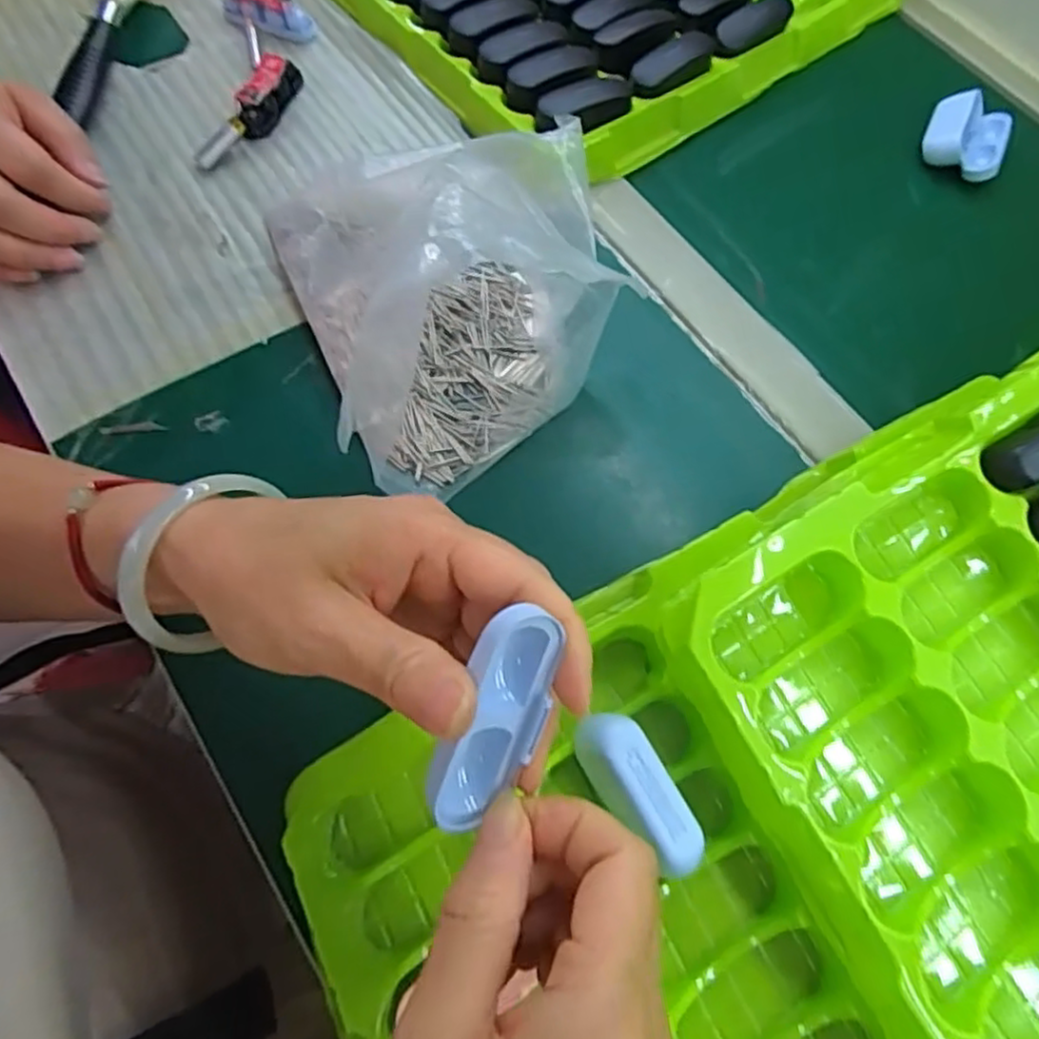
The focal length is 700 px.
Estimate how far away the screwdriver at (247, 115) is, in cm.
42.4
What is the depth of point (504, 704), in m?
0.193
